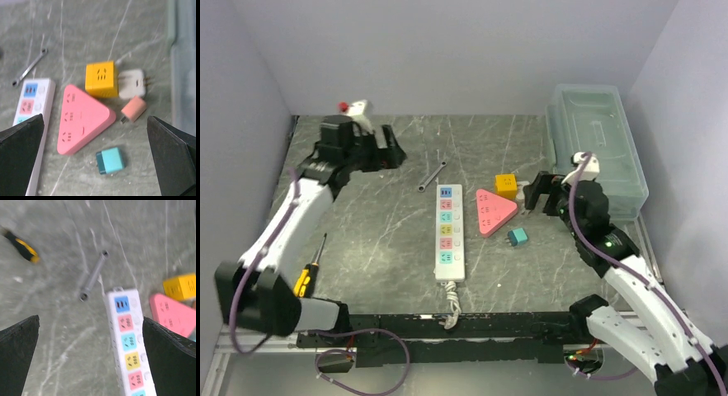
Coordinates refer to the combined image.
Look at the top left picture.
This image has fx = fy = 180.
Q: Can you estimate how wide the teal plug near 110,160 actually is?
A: 4.8 cm.
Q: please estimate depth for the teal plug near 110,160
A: 32.2 cm.
